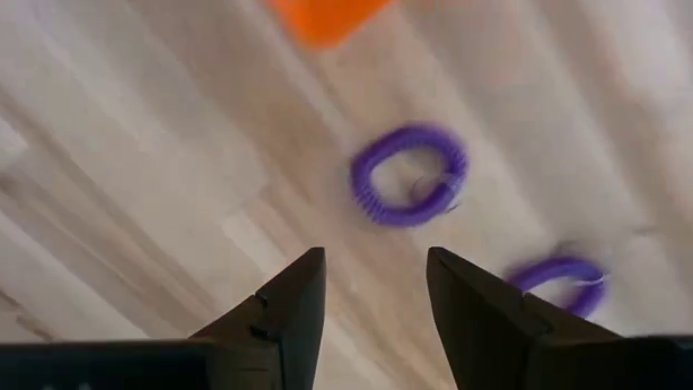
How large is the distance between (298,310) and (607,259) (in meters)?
0.198

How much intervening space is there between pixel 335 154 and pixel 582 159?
119mm

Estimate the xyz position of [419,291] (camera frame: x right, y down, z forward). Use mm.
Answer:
(41, 55, 208)

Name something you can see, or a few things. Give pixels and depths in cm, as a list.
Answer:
- purple keychain [409,175]: 18.3 cm

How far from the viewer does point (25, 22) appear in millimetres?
158

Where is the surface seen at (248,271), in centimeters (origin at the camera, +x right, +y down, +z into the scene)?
(-5.4, 4.2, 20.2)

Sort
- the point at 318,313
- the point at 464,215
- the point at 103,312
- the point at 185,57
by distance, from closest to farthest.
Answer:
the point at 318,313
the point at 185,57
the point at 464,215
the point at 103,312

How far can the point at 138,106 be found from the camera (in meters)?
0.170

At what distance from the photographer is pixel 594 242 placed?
192 mm

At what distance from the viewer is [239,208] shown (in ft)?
0.619

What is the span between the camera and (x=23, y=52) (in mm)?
162

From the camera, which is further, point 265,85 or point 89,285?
point 89,285

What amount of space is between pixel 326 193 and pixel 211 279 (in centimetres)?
8.2

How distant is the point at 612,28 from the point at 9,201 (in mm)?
297

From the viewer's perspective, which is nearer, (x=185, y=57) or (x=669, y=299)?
(x=185, y=57)

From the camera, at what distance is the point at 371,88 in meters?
0.167

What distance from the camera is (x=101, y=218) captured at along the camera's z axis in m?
0.190

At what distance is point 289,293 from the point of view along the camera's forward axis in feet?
0.244
